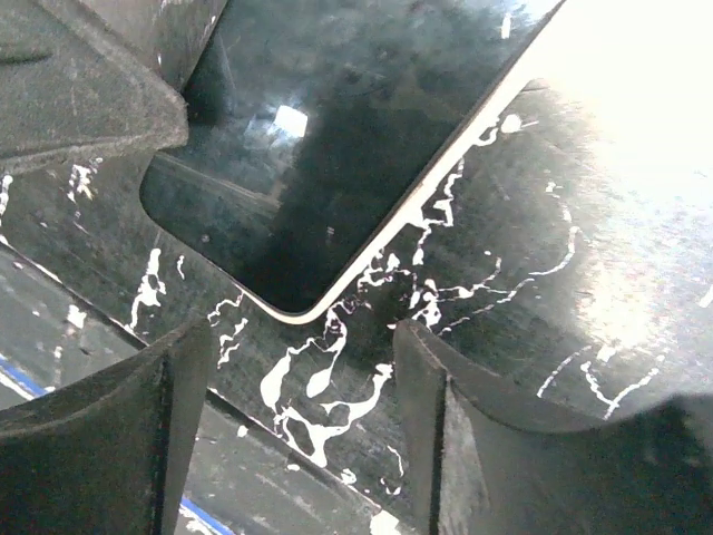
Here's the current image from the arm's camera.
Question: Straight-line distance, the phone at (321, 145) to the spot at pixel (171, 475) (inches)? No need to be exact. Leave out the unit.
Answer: 4

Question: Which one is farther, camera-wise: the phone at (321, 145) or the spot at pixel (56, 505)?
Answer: phone at (321, 145)

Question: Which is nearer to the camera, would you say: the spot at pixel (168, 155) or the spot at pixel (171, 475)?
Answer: spot at pixel (171, 475)

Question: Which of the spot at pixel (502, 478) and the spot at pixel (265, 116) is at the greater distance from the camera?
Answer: spot at pixel (265, 116)

